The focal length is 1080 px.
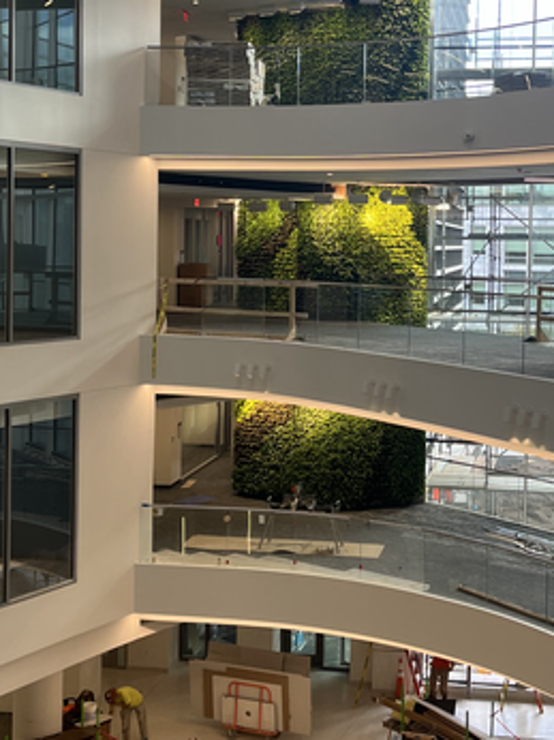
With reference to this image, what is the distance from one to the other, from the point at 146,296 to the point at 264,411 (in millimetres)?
3973

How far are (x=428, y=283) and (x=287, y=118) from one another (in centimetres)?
616

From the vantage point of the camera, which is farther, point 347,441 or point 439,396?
point 347,441

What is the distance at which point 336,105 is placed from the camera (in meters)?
13.4

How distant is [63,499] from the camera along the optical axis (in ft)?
44.3

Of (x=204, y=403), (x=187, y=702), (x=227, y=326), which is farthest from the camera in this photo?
(x=204, y=403)

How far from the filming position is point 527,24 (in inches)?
465

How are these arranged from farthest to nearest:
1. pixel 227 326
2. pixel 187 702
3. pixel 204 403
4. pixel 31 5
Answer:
1. pixel 204 403
2. pixel 187 702
3. pixel 227 326
4. pixel 31 5

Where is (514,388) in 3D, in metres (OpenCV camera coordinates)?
(2.64, 0.20, 11.90)

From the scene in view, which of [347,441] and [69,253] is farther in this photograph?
[347,441]

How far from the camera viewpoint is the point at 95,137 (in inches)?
523

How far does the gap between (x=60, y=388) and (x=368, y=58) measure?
5.53m

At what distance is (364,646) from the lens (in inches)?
729

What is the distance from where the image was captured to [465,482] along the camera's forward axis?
20381 mm

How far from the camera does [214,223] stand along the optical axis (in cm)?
2247

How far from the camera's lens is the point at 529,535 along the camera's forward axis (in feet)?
53.2

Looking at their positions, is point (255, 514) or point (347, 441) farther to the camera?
point (347, 441)

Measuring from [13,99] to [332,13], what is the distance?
7.12 metres

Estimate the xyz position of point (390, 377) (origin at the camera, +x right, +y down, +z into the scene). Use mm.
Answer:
(1428, 86, 13588)

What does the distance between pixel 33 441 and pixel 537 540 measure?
7483mm

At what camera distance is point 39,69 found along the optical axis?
41.1 feet

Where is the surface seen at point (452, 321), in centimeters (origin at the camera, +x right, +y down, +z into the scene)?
(227, -63, 1390)

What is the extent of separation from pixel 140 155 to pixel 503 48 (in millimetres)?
4848
